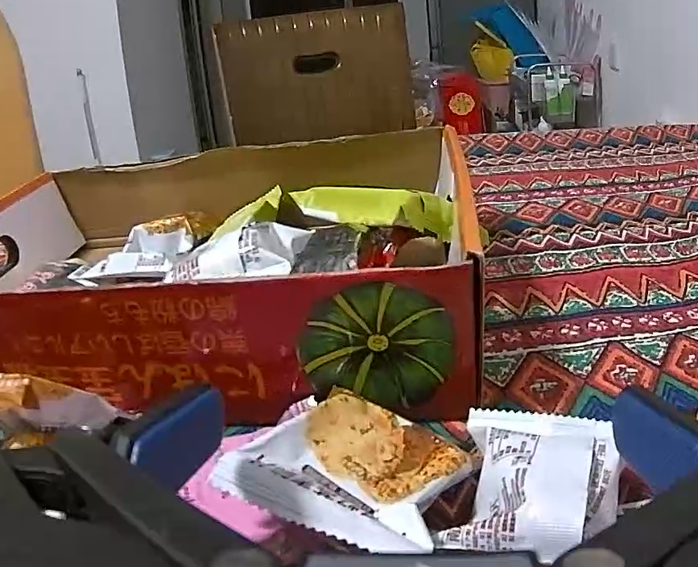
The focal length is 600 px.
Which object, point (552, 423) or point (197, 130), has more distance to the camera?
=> point (197, 130)
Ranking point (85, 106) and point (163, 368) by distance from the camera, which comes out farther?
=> point (85, 106)
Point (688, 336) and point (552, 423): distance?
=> about 11.5 cm
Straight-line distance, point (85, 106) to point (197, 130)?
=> about 97.2 cm
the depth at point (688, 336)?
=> about 25.6 cm
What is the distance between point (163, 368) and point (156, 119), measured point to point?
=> about 303.8 cm
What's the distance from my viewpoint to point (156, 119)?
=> about 298.1 cm
